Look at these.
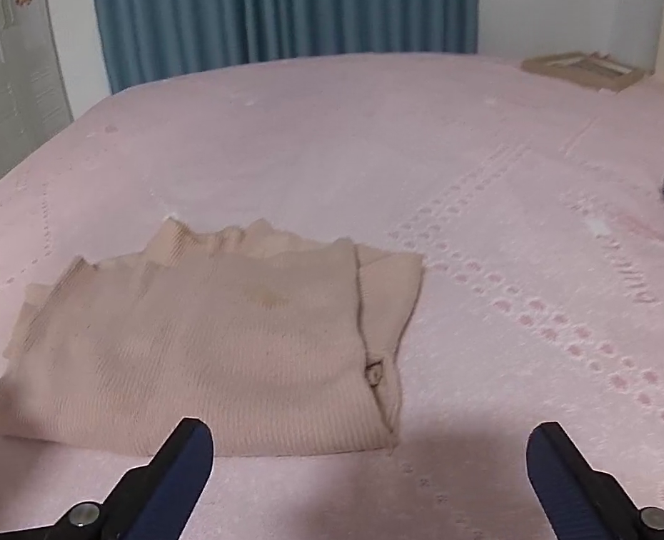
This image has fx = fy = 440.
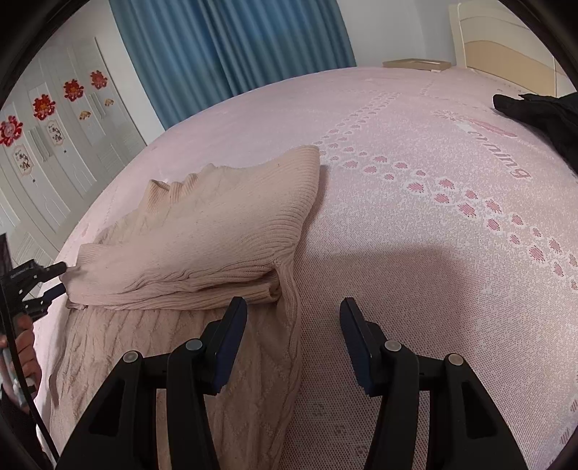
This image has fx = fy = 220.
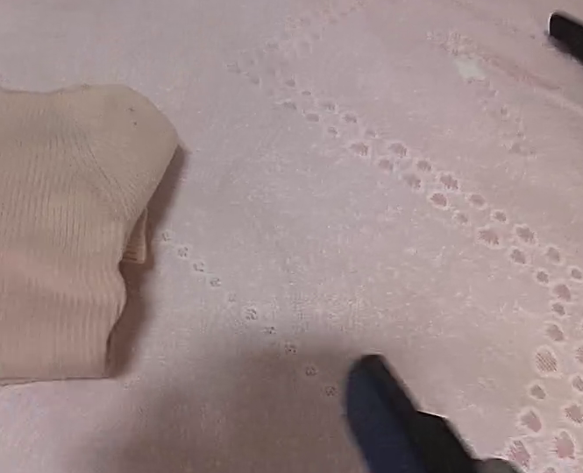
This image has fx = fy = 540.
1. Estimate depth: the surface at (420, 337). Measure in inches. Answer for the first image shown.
approx. 14in
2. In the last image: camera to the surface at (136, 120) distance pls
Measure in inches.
approx. 14in
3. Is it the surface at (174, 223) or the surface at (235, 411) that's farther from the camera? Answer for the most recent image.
the surface at (174, 223)
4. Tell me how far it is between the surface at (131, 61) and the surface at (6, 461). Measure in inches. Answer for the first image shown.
approx. 87in
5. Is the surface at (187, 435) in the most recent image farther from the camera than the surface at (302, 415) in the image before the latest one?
yes
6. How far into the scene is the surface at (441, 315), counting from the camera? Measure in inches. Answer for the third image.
approx. 14in
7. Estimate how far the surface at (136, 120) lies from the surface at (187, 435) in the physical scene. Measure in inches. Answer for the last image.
approx. 8in
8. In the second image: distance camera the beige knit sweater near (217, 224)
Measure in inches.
approx. 7in
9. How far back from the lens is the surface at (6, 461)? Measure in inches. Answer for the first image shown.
approx. 11in
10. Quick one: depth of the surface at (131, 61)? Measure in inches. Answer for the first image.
approx. 77in
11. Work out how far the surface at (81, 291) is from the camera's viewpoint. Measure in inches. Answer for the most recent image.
approx. 10in
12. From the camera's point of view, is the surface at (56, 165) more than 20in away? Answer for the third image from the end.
yes
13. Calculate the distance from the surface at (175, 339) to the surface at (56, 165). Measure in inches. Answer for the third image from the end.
approx. 31in
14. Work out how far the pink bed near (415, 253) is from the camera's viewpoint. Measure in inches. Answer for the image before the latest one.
approx. 5in
